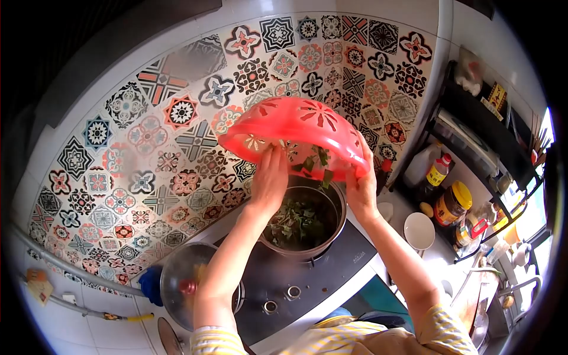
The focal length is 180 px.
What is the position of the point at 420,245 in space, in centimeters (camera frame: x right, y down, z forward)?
(51.2, 21.2, 49.3)

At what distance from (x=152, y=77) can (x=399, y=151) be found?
0.75m

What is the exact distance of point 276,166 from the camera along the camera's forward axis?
0.36 m

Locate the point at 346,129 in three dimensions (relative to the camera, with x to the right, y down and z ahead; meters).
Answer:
(0.090, -0.078, 0.226)

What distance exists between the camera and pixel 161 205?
1.654ft

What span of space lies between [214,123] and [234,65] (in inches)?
6.41

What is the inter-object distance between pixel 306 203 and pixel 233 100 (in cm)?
37.4

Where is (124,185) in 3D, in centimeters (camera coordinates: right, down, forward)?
(-43.0, -0.5, 37.0)

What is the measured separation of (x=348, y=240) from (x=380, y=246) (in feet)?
1.12

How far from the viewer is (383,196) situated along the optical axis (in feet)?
2.23

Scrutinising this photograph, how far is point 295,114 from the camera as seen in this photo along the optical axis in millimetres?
208

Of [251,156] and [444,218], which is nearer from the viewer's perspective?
[251,156]

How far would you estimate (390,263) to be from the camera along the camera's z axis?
259 mm

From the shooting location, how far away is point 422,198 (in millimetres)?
579

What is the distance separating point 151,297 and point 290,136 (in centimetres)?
86.1

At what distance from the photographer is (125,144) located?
1.035 feet

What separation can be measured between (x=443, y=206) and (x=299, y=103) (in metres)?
0.69

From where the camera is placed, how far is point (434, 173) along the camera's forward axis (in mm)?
469

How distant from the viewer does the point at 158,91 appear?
0.29m
